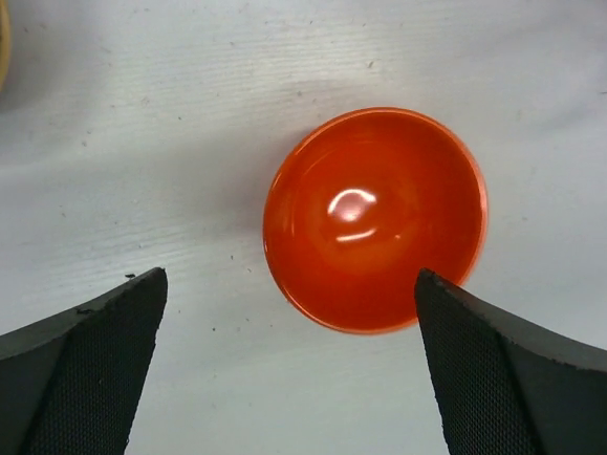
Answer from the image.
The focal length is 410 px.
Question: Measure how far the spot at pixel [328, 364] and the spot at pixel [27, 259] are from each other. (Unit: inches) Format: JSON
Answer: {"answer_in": 7.5}

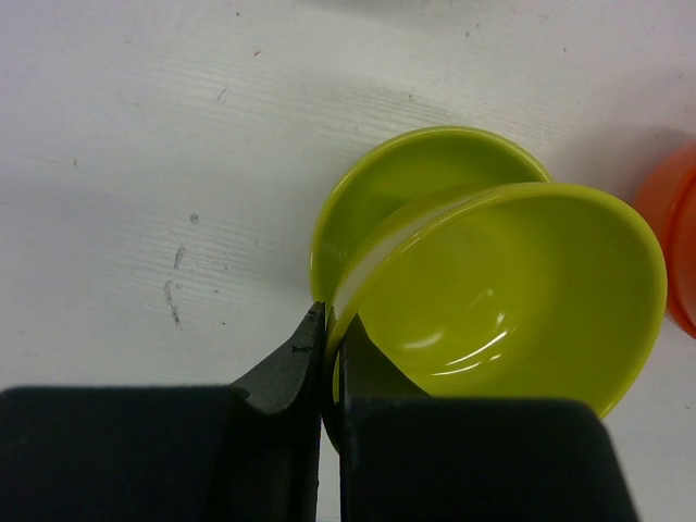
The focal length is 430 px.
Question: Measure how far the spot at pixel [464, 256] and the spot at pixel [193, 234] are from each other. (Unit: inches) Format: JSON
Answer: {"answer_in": 5.3}

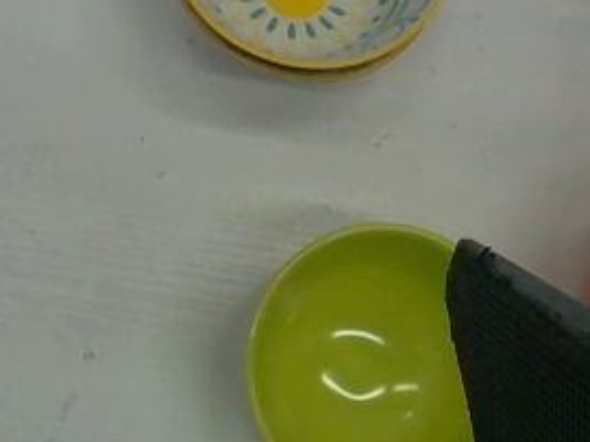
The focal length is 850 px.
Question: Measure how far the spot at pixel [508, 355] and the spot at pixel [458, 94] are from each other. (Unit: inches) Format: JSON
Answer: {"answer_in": 12.4}

